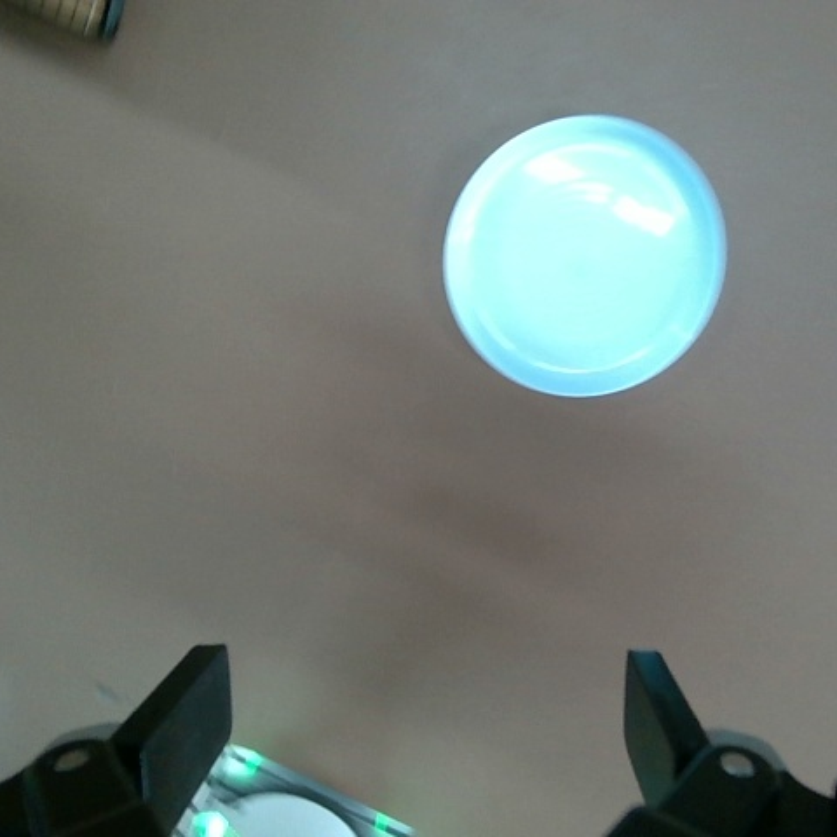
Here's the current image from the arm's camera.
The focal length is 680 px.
### Is the light blue plate at x=585, y=244 beyond where the jaws end up after a 0.2 m advance along their pointing direction? True or false?
True

### how far up or down should you move the gripper, in its own frame, to line up on the light blue plate at x=585, y=244 in meters? Round it.
Up by 0.14 m

### State whether the light blue plate at x=585, y=244 appears left or right of the gripper.
Right

